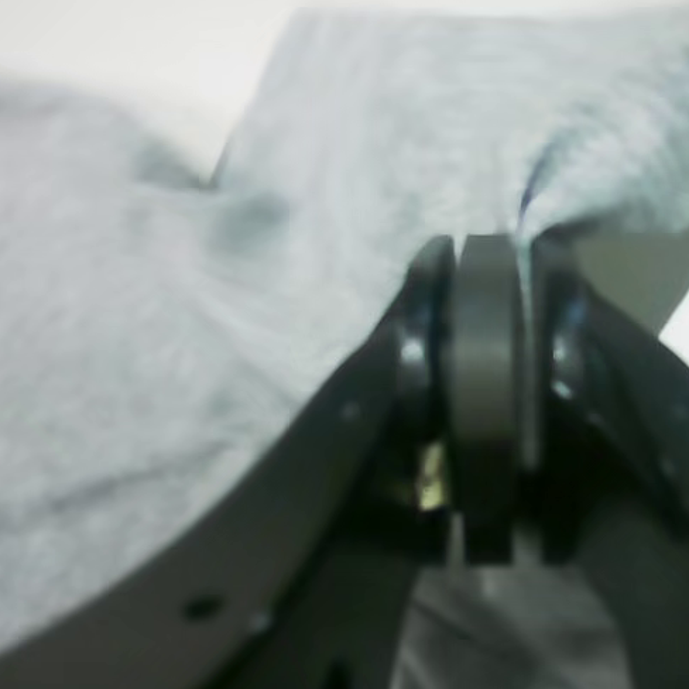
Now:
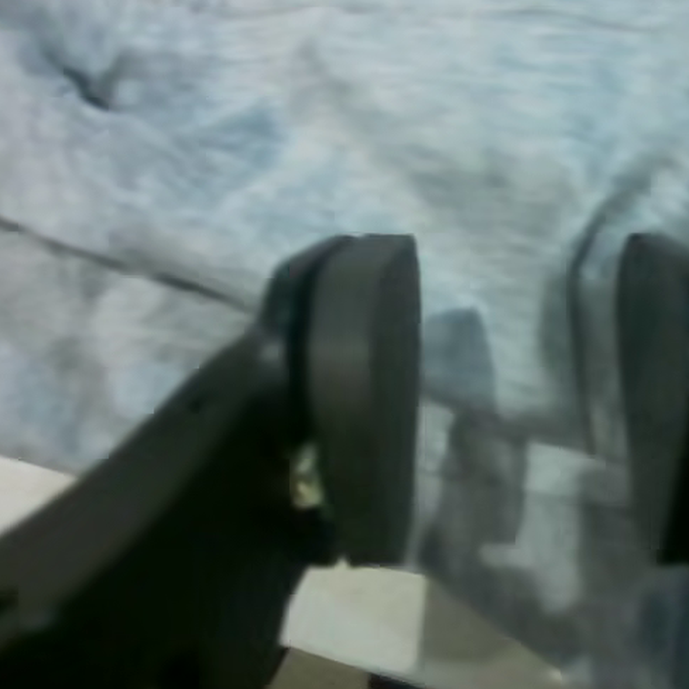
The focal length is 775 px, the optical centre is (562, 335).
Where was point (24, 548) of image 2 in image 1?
on the gripper
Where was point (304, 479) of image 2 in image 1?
on the gripper
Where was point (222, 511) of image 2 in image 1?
on the gripper
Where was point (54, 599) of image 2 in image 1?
on the gripper
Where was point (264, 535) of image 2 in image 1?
on the gripper
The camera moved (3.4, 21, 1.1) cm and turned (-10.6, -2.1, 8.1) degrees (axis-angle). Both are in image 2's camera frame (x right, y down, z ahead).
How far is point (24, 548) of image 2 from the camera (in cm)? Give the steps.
Match in image 1: it moves with the camera, so can't triangulate
Depth by eye ≈ 6.0 cm
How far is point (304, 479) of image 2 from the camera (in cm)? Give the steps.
Match in image 1: it moves with the camera, so can't triangulate
Depth by eye ≈ 8.8 cm
